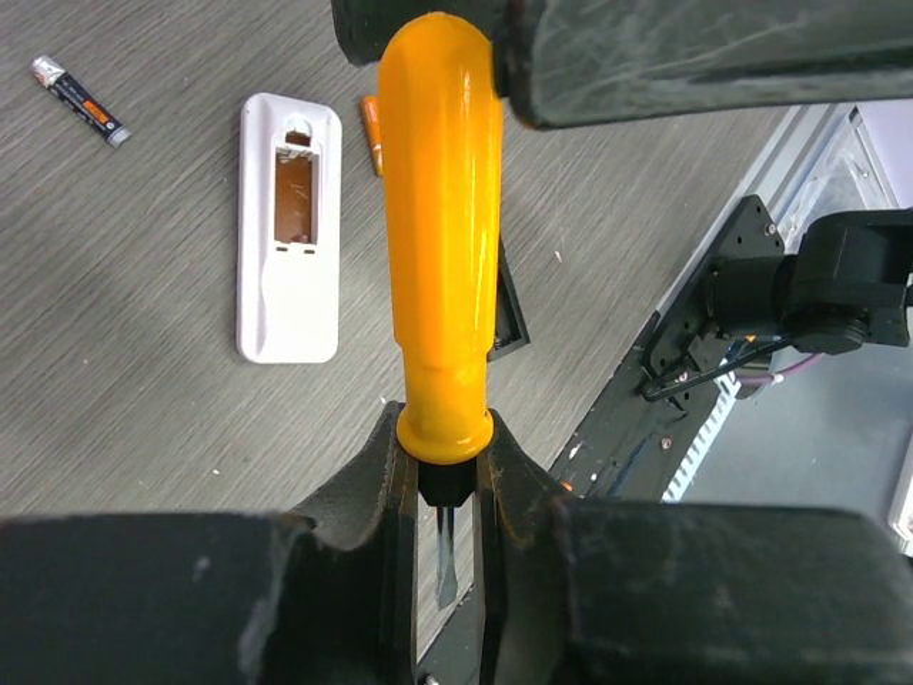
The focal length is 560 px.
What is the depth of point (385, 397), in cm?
32.2
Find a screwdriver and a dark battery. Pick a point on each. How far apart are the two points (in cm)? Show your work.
Screwdriver: pixel (438, 106), depth ≈ 7.1 cm
Dark battery: pixel (49, 72), depth ≈ 23.1 cm
Offset across the image ≈ 18.7 cm
Depth offset = 23.1 - 7.1 = 16.0 cm
Distance = sqrt(offset across the image^2 + depth offset^2) = sqrt(18.7^2 + 16.0^2) = 24.6 cm
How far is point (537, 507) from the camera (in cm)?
8.0
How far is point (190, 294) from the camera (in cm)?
26.9
